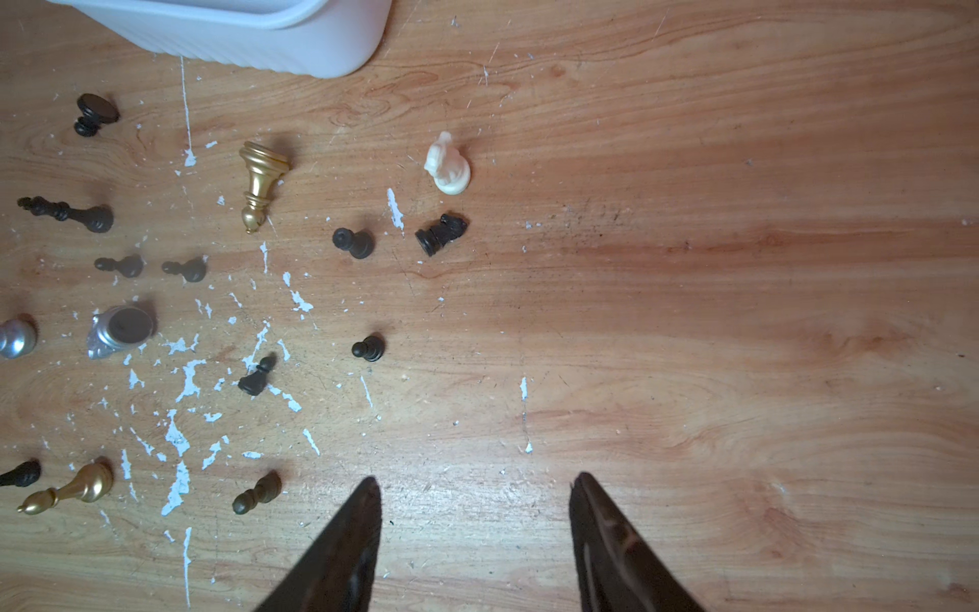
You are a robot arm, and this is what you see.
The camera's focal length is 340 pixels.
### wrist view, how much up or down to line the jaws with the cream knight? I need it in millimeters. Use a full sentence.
In the gripper's own frame, the cream knight's up/down displacement from the approach line is 63 mm up.

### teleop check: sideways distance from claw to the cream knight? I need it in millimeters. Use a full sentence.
The side offset from the fingertips to the cream knight works out to 20 mm to the left.

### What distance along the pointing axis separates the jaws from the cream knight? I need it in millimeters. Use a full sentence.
The axial distance from the jaws to the cream knight is 152 mm.

